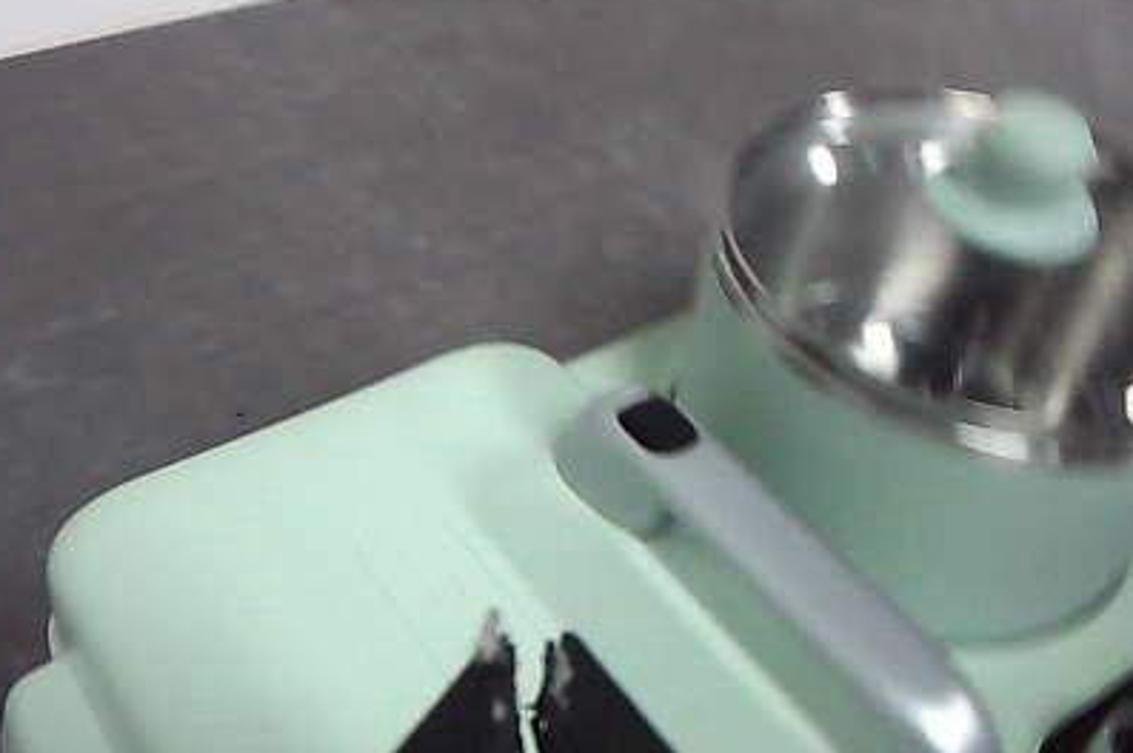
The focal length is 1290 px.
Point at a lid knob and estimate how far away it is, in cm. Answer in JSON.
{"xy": [1014, 198], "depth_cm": 36.1}
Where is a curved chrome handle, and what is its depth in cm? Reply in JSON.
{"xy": [634, 454], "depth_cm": 33.4}
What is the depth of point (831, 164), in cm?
41.4
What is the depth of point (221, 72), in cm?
68.0
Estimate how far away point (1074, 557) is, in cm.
35.7
